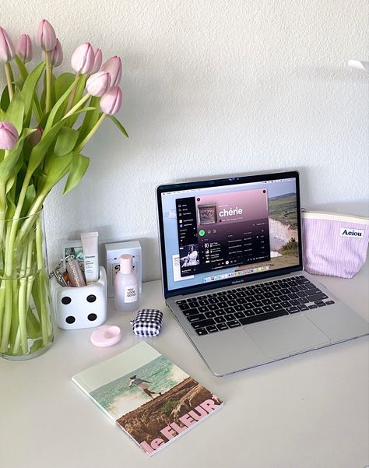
the checkered airpods case at (147, 322) breadth: 0.06 metres.
the magazine at (148, 395) actual length: 0.21 metres.
the magazine at (148, 395) width across: 0.14 metres.
the lip balm tube at (90, 255) - width: 0.03 metres.
longest extent of the white bottle with pink cap at (126, 286): 0.11 metres.
the laptop keyboard at (252, 304) real-world length: 0.26 metres.
